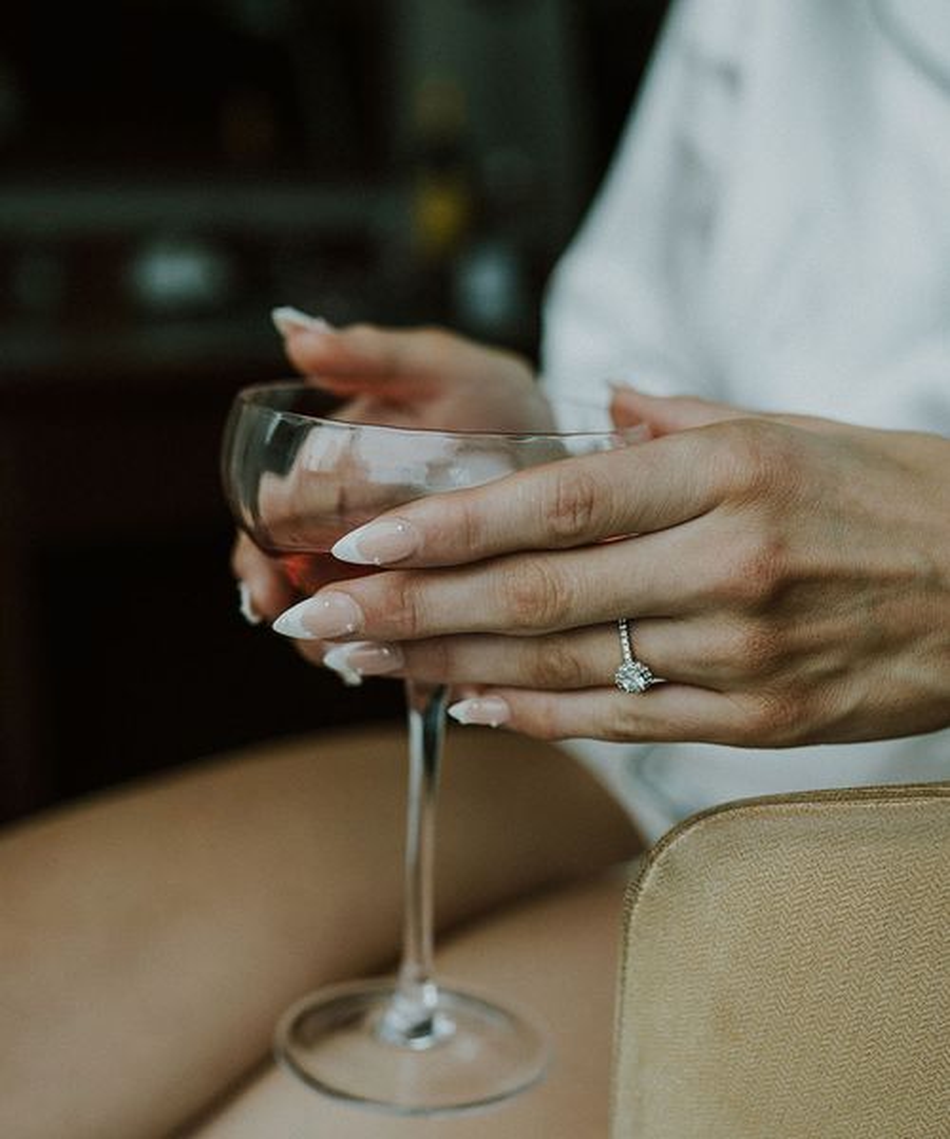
Measured from the camera, the closer of the diamond ring and the surface at <802, 16> is the diamond ring.
In this image, the depth of the champagne coupe glass at pixel <297, 530> is roughly 540 mm.
In the real scene, the diamond ring at pixel <629, 665> and the surface at <893, 701> are separated by 68 mm, point to point.
The camera is separated from the surface at <937, 156> by 740 mm.
The distance separating the champagne coupe glass at pixel <297, 530> and the surface at <937, 156> is roughly 299 mm.
In camera coordinates, the surface at <736, 889> has a depth of 439 mm.
